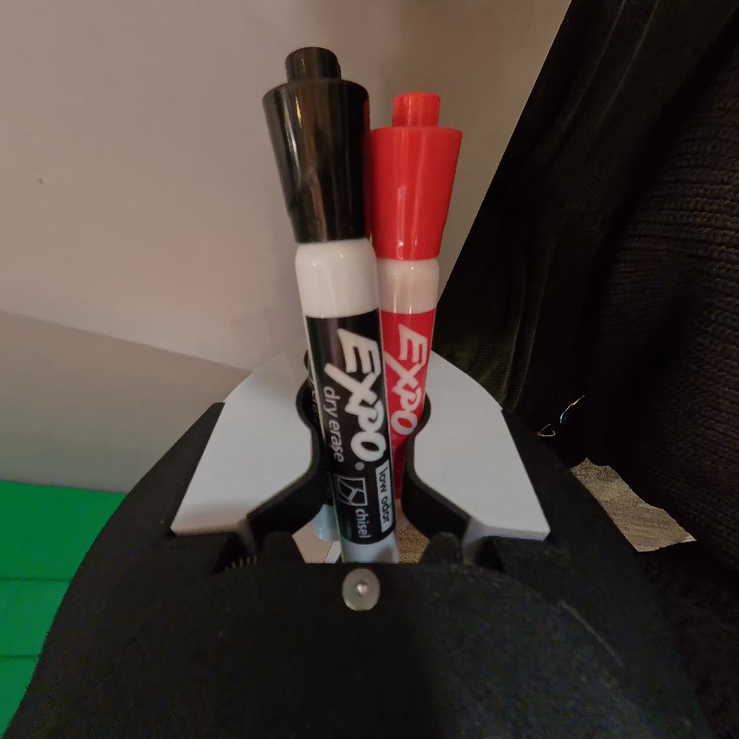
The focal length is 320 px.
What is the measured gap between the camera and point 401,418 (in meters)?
0.089

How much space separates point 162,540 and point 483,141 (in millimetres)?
170

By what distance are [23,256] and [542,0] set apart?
21.3cm

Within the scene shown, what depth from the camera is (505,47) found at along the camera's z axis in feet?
0.400

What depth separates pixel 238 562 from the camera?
0.208 feet

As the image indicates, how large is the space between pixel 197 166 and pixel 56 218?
2.15 inches

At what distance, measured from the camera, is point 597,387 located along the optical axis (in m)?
0.232

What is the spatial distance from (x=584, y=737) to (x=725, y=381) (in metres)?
0.199

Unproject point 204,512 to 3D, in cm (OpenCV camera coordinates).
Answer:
(-3.3, 2.9, 6.5)

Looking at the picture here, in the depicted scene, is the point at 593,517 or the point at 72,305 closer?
the point at 593,517

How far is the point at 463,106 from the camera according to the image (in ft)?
0.418

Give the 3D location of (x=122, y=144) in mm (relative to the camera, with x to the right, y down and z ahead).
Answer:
(-86, -79, 112)

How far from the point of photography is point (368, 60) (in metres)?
0.116

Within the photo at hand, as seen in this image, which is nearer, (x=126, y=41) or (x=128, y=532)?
(x=128, y=532)

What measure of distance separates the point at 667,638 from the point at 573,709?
0.022m

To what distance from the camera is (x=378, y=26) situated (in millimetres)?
112

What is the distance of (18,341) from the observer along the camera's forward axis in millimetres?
131

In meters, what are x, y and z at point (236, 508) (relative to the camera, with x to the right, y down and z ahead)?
(-0.027, 0.028, 0.065)

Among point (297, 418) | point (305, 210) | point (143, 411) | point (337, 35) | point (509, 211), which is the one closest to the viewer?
point (305, 210)

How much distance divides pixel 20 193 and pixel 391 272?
140mm

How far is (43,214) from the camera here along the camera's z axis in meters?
0.116

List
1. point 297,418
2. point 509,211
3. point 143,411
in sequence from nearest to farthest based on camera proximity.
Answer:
point 297,418, point 143,411, point 509,211

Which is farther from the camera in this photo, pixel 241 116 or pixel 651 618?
pixel 241 116
